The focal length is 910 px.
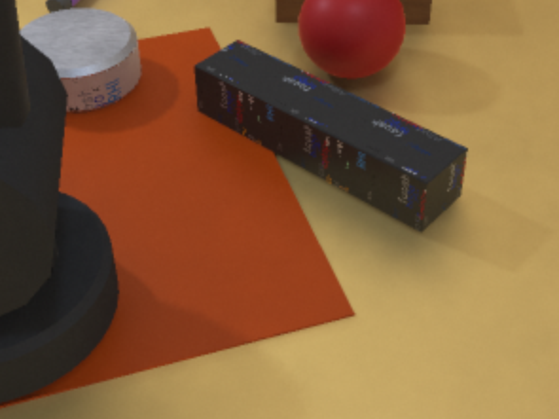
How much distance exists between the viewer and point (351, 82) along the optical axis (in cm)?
62.9

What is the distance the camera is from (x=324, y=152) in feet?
1.75

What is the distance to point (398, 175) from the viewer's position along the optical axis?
0.50 meters

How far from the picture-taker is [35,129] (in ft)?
1.30

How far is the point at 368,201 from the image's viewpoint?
53.2 cm

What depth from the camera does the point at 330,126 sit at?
528 millimetres

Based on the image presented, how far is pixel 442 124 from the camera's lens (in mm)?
593

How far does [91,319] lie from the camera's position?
44.2 centimetres

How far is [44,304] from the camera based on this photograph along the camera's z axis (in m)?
0.43
